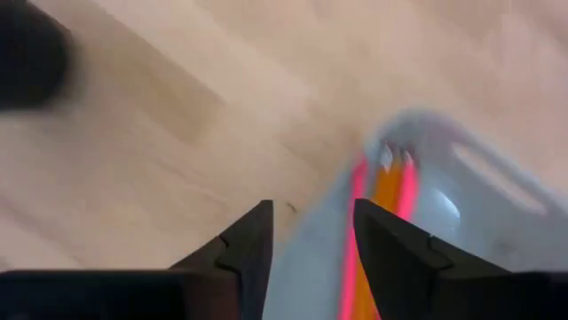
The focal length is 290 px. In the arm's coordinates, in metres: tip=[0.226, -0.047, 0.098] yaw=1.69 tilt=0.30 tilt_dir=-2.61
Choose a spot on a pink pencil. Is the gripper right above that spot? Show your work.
Pink pencil: at (359, 172)
Where the gripper would land: (317, 174)
Error right in the picture ≈ 0.031 m
Error up in the picture ≈ 0.002 m
Picture right, in the arm's axes = (cos(yaw), sin(yaw)) = (cos(1.69), sin(1.69)) = (-0.119, 0.993)
Picture up, in the arm's axes = (-sin(yaw), cos(yaw)) = (-0.993, -0.119)
Move = error right × picture right + error up × picture up = 0.031 × (-0.119, 0.993) + 0.002 × (-0.993, -0.119) = (-0.006, 0.031) m
New position = tip + move = (0.226, -0.047) + (-0.006, 0.031) = (0.220, -0.016) m
Length of the move = √((-0.006)² + 0.031²) = 0.032 m
Lined up (within 0.02 m)? 0.032 ≥ 0.02, so no
